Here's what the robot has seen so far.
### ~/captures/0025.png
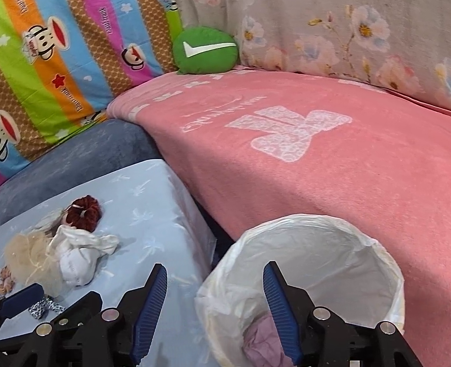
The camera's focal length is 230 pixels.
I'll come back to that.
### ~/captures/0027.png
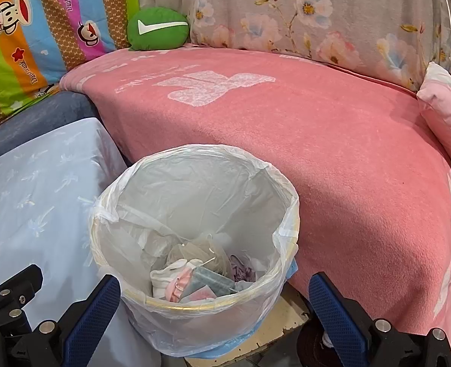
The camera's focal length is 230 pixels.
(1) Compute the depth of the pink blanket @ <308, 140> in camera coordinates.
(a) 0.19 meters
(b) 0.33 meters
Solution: (b) 0.33 meters
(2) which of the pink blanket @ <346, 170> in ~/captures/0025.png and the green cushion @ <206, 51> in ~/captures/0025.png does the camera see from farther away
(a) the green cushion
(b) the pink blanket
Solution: (a) the green cushion
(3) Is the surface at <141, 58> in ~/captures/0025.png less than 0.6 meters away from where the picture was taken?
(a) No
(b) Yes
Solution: (a) No
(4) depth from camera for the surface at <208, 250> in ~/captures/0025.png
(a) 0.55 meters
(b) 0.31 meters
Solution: (a) 0.55 meters
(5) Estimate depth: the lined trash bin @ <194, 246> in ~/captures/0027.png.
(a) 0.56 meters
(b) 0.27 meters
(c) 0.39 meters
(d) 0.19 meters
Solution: (c) 0.39 meters
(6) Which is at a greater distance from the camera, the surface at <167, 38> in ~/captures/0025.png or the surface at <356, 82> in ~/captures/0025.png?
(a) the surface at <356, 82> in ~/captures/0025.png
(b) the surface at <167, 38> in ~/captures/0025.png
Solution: (b) the surface at <167, 38> in ~/captures/0025.png
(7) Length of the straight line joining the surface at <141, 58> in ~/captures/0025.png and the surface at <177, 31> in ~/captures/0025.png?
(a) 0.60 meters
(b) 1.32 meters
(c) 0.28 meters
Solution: (c) 0.28 meters
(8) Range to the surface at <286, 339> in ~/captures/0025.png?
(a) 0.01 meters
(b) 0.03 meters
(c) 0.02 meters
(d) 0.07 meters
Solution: (d) 0.07 meters
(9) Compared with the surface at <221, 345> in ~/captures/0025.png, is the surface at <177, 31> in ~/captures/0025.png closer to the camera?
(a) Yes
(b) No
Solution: (b) No
